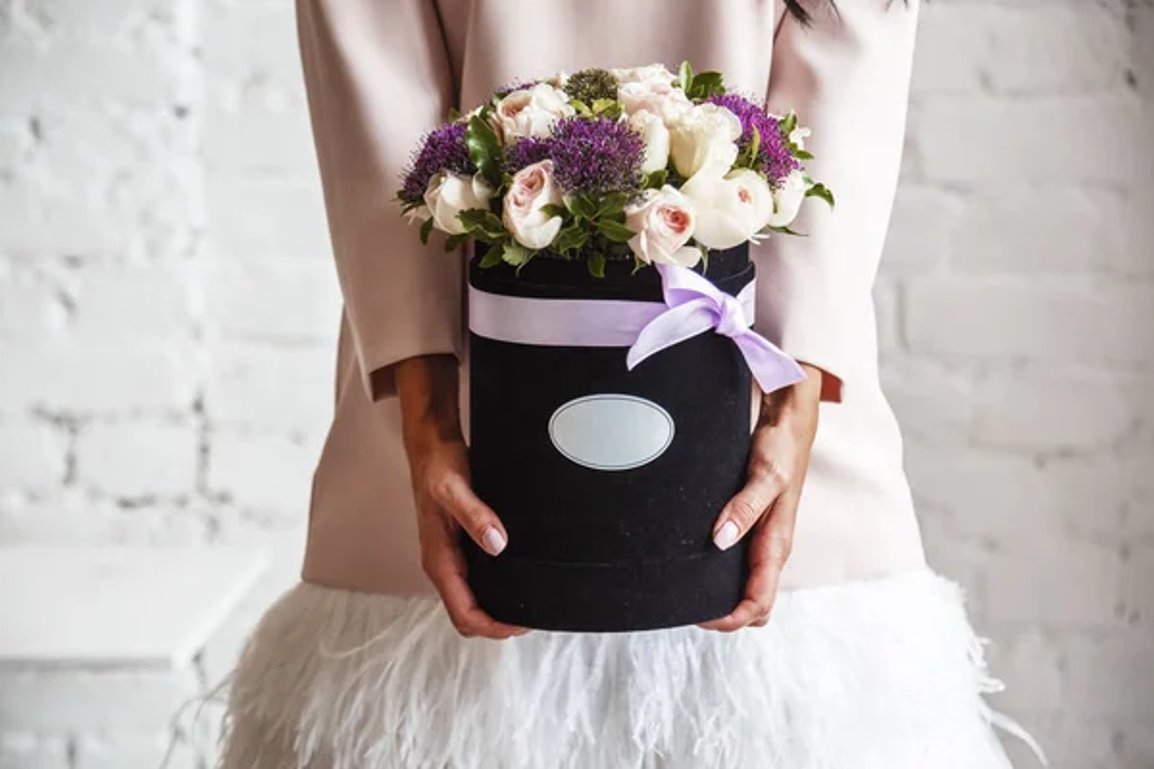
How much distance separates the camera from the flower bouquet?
~125cm
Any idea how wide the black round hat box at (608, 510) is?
~17cm
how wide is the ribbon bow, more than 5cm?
yes
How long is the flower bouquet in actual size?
~35cm
